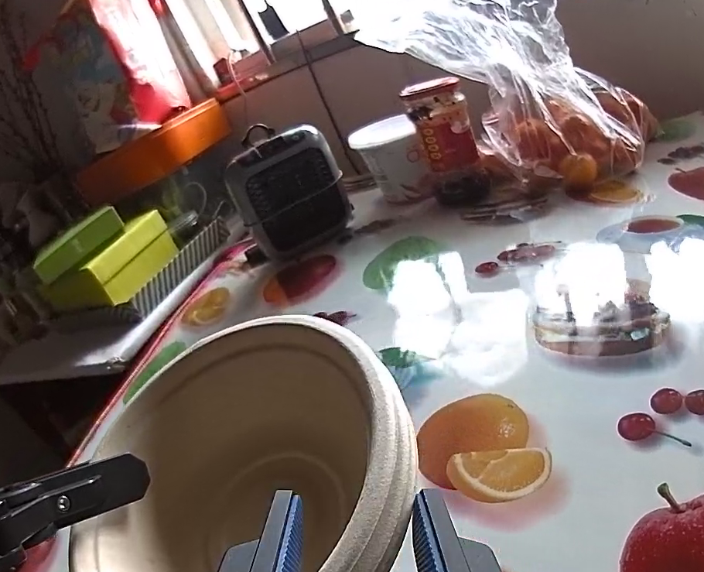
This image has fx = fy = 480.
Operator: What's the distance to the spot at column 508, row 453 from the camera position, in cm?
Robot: I'd estimate 22.5 centimeters.
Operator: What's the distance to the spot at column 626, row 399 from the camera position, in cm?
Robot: I'd estimate 22.1 centimeters.
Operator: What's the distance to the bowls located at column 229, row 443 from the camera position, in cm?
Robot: I'd estimate 18.6 centimeters.
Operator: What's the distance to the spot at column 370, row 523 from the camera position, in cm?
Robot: I'd estimate 10.0 centimeters.
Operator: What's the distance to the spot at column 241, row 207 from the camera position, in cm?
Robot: I'd estimate 50.6 centimeters.
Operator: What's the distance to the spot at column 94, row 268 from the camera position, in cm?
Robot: I'd estimate 59.2 centimeters.
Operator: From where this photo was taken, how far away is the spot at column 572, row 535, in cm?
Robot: It's about 17.2 centimeters away.
